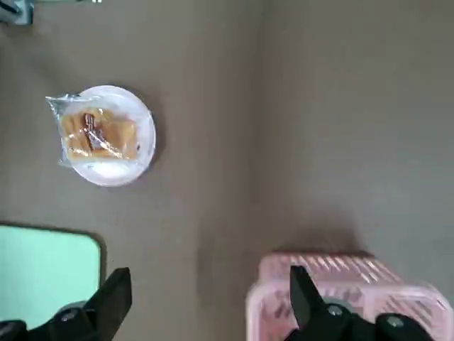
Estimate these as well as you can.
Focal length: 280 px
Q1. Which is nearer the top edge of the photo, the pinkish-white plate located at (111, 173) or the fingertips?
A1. the pinkish-white plate located at (111, 173)

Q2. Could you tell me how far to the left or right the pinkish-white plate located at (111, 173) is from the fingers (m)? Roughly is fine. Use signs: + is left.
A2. 0.22

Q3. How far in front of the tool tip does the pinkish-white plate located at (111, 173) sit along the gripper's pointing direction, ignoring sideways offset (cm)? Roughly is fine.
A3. 38

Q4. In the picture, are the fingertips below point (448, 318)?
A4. no

